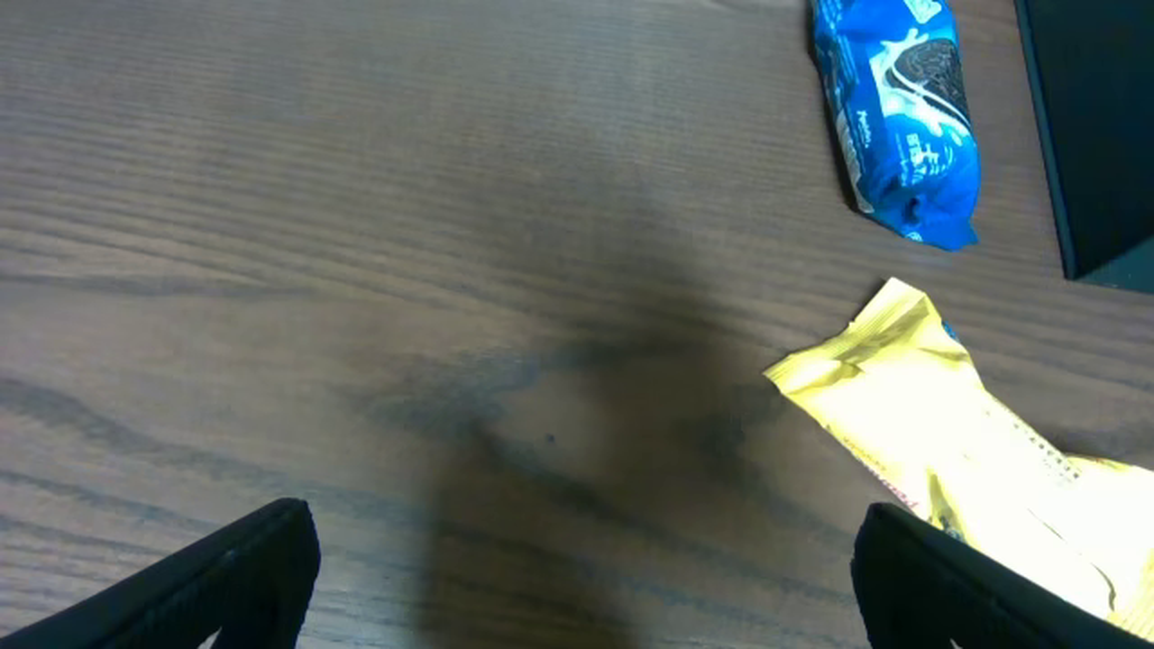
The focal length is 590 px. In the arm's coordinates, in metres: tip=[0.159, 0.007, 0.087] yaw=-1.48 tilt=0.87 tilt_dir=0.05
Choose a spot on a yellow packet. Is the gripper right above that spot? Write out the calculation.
Yellow packet: at (983, 449)
Spot straight below the gripper: (564, 557)
Error right in the image ~ 0.122 m
Error up in the image ~ 0.028 m
Image right, in the arm's axes = (cos(yaw), sin(yaw)) = (cos(-1.48), sin(-1.48)) = (0.091, -0.996)
Image up, in the arm's axes = (-sin(yaw), cos(yaw)) = (0.996, 0.091)
Move = error right * image right + error up * image up = 0.122 * (0.091, -0.996) + 0.028 * (0.996, 0.091) = (0.039, -0.119) m
New position = tip + move = (0.159, 0.007) + (0.039, -0.119) = (0.198, -0.112) m
Length of the move = sqrt(0.039**2 + (-0.119)**2) = 0.125 m
Lined up (within 0.02 m)? 0.125 >= 0.02, so no
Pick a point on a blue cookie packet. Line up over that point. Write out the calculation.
Blue cookie packet: at (897, 110)
Spot straight below the gripper: (564, 557)
Error right in the image ~ 0.119 m
Error up in the image ~ 0.152 m
Image right, in the arm's axes = (cos(yaw), sin(yaw)) = (cos(-1.48), sin(-1.48)) = (0.091, -0.996)
Image up, in the arm's axes = (-sin(yaw), cos(yaw)) = (0.996, 0.091)
Move = error right * image right + error up * image up = 0.119 * (0.091, -0.996) + 0.152 * (0.996, 0.091) = (0.162, -0.105) m
New position = tip + move = (0.159, 0.007) + (0.162, -0.105) = (0.321, -0.098) m
Length of the move = sqrt(0.162**2 + (-0.105)**2) = 0.193 m
Lined up to begin with (within 0.02 m)? 0.193 >= 0.02, so no
